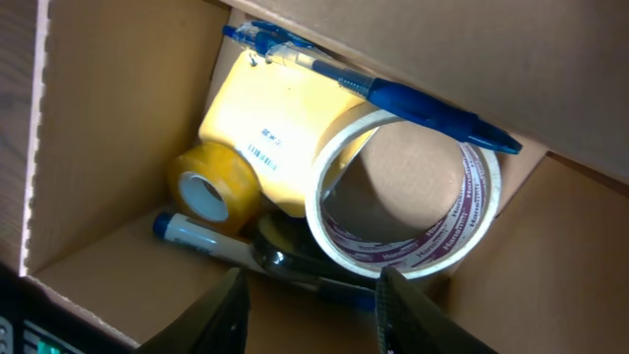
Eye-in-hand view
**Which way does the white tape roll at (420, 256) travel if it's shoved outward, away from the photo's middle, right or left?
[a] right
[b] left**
a

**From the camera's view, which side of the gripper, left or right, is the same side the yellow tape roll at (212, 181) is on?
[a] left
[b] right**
a

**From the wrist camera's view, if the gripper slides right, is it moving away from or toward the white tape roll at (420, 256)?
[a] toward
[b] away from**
a

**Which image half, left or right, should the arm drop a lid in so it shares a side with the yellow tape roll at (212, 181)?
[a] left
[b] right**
a

